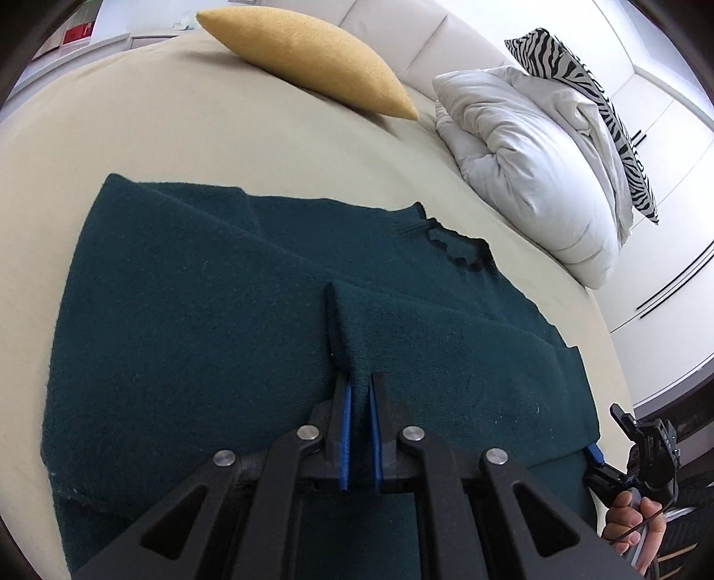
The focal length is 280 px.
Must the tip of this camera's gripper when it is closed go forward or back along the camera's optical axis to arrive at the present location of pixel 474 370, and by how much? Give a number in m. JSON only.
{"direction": "forward", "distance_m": 0.029}

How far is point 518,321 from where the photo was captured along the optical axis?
25.6 centimetres

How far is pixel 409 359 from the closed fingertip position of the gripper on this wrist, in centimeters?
3.1

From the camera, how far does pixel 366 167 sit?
0.837ft

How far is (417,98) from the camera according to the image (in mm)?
964

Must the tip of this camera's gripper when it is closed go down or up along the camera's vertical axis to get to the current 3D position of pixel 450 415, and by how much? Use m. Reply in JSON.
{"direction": "down", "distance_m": 0.024}

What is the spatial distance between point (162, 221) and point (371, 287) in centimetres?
12.4

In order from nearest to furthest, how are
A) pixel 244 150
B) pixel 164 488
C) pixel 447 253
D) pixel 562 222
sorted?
pixel 164 488 → pixel 244 150 → pixel 447 253 → pixel 562 222

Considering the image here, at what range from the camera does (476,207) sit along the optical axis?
0.380 metres

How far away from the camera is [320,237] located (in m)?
0.167

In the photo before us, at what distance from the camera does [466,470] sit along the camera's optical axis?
0.212 ft

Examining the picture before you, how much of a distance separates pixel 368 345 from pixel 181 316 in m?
0.087

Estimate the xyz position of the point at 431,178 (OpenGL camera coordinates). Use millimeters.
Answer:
(107, 183, -346)

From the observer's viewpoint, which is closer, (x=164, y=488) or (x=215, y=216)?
(x=164, y=488)

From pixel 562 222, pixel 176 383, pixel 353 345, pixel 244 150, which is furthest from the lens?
pixel 562 222

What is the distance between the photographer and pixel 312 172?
7.93 inches

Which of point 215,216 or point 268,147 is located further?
point 268,147

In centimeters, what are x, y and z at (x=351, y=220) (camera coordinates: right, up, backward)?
(-0.3, 6.2, -18.9)

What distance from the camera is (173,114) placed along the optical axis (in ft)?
0.515

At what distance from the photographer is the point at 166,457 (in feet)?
0.224

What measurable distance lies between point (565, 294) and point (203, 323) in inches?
23.79

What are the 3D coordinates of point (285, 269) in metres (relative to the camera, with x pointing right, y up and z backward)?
(-0.035, 0.019, -0.132)

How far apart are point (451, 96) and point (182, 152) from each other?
2.142 ft

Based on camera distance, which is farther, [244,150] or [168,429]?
[244,150]

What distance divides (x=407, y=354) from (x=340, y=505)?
0.082 metres

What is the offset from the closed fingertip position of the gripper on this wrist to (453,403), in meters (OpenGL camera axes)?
(0.054, -0.019, -0.009)

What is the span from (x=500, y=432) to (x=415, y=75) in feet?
5.441
